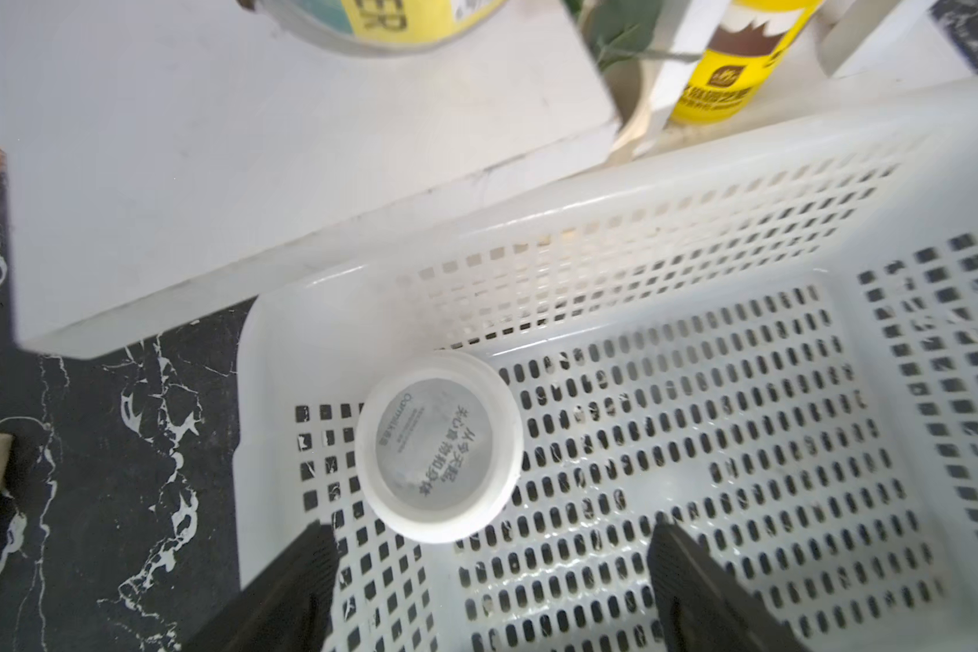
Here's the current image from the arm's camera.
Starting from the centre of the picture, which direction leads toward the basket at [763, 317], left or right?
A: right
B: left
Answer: A
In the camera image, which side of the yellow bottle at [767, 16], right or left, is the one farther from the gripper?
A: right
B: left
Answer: A
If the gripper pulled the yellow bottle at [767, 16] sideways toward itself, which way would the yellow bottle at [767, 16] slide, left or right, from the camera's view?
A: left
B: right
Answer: A
